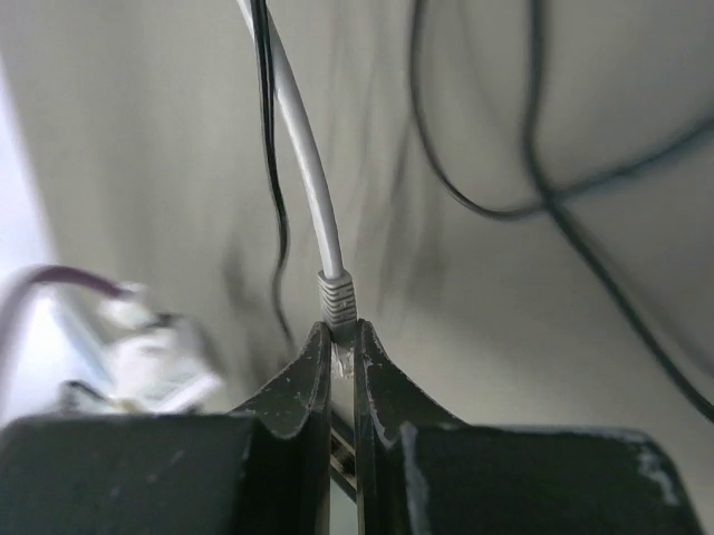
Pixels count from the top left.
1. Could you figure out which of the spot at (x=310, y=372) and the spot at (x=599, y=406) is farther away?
The spot at (x=599, y=406)
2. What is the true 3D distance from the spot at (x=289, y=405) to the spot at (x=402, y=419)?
0.021 m
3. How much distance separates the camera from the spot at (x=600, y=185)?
0.102 m
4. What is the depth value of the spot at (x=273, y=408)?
0.077 m
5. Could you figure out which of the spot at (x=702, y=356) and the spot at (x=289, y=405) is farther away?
The spot at (x=702, y=356)
